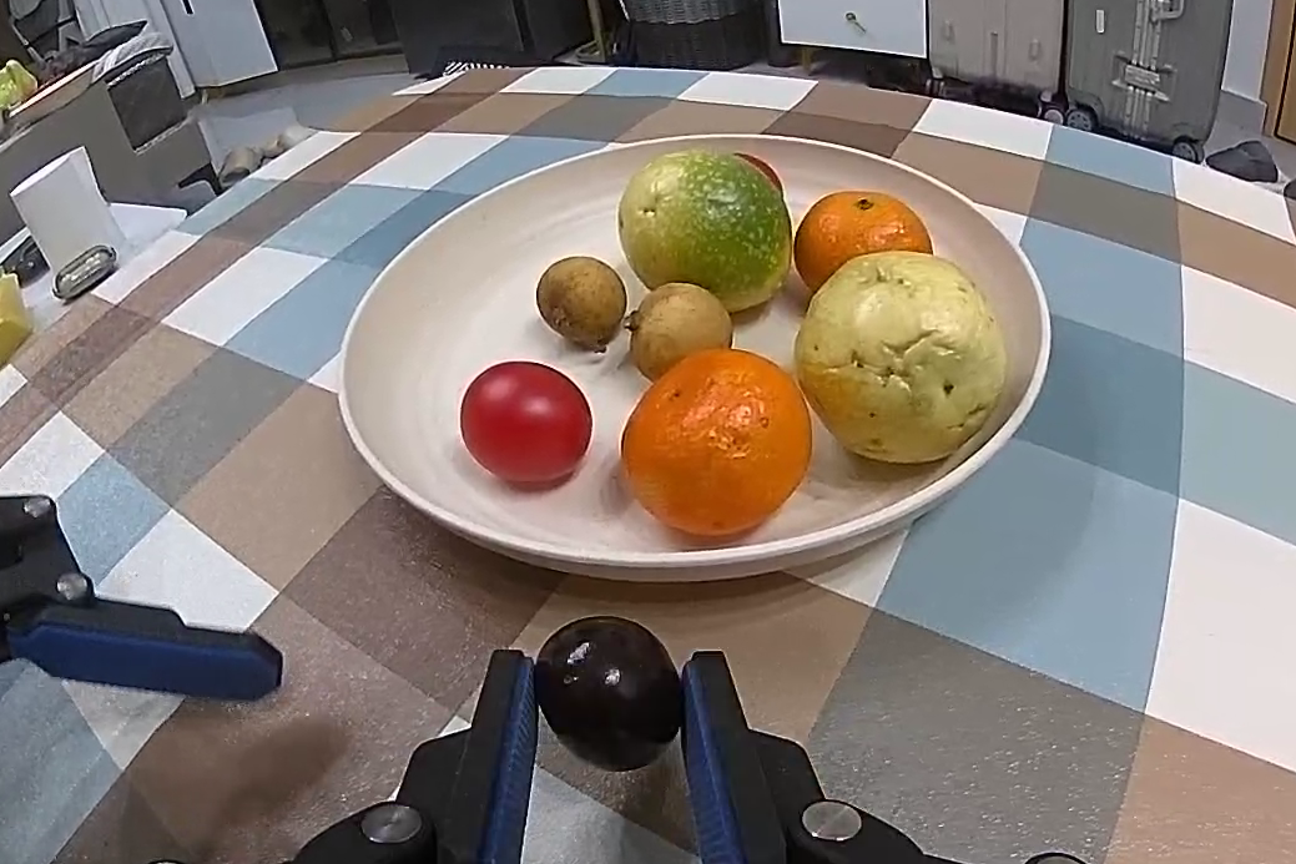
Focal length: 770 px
Q1. If the green fruit at (x=704, y=228) were nudged slightly to the left from the camera's view, would the green fruit at (x=704, y=228) and the pale guava end up closer together or further apart?
1: closer together
2: further apart
A1. 2: further apart

Q2. Would a gripper entering from the left border of the photo reach the pale guava sooner than one entering from the right border?
1: no
2: yes
A2. 1: no

